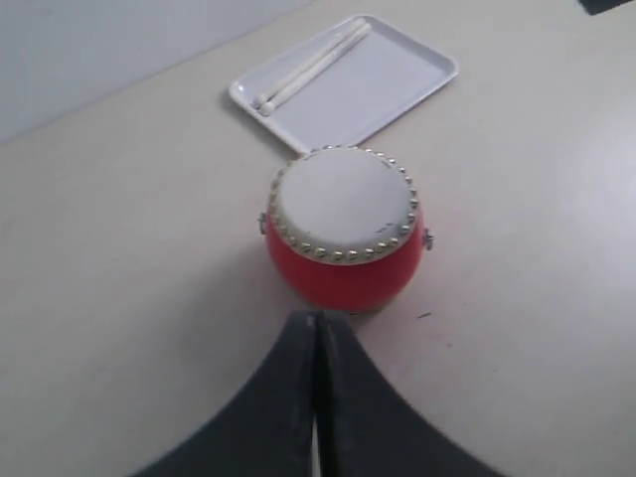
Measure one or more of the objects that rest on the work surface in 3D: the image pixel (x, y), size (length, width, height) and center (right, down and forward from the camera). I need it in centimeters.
- red drum: [344, 227]; [12.1, 12.0, 10.7]; [2.2, 0.4, 42.7] cm

